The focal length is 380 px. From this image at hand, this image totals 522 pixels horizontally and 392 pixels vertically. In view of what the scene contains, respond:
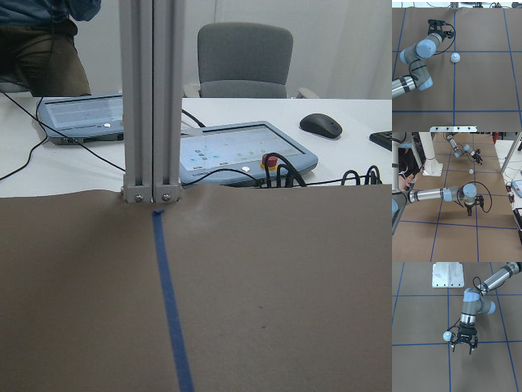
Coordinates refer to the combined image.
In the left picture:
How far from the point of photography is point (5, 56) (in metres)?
1.179

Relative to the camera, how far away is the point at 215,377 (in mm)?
277

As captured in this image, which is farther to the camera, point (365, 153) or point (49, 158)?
point (365, 153)

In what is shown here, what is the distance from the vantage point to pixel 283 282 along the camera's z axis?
1.191 feet

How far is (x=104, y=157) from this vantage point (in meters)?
0.758

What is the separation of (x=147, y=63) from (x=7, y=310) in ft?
0.871

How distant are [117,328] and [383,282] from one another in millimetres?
257

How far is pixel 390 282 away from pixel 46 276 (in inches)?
12.96

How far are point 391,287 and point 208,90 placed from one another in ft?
4.453

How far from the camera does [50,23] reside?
47.56 inches

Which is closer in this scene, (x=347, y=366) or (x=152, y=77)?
(x=347, y=366)

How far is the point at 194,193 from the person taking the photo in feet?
1.578

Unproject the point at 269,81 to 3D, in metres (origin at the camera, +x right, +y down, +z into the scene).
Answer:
(0.315, -0.495, 1.641)

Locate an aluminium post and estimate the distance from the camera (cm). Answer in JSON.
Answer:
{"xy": [150, 98], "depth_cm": 40.6}

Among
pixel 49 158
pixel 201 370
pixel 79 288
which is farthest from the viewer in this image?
pixel 49 158

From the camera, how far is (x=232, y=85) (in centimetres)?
161.6

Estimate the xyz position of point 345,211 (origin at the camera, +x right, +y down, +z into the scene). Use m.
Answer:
(0.185, 0.020, 0.472)

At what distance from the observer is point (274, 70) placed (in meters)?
1.626
